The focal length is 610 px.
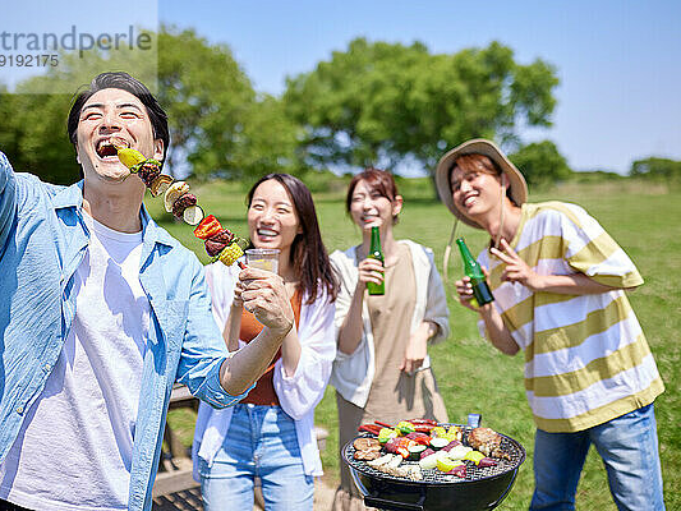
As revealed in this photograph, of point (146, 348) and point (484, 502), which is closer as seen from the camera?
point (146, 348)

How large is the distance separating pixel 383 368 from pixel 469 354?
247 inches

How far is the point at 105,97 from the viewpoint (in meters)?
2.25

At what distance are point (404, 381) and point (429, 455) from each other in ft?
3.45

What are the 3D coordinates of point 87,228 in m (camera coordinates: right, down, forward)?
(-0.90, -0.10, 2.18)

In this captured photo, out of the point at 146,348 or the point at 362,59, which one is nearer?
the point at 146,348

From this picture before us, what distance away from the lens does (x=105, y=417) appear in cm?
210

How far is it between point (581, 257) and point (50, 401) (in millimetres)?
2607

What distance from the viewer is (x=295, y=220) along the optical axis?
3361 mm

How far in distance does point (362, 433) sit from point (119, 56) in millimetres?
22881

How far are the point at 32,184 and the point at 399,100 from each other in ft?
152

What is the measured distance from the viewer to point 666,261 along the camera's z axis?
16924 millimetres

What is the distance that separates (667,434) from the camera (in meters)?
6.42

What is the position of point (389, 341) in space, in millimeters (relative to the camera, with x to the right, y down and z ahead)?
(307, 545, 3861)

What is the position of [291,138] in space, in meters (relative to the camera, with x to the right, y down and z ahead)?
(-2.51, -6.05, 31.68)

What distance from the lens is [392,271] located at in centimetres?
400

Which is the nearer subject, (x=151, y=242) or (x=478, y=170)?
(x=151, y=242)

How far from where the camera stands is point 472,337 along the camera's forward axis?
10.7 meters

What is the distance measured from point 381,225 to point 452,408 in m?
4.21

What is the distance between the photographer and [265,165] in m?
28.9

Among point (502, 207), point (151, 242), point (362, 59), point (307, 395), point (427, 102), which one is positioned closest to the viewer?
point (151, 242)

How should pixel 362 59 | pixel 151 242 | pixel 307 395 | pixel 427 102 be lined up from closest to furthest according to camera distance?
pixel 151 242, pixel 307 395, pixel 427 102, pixel 362 59

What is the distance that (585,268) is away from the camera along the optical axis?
10.5 ft
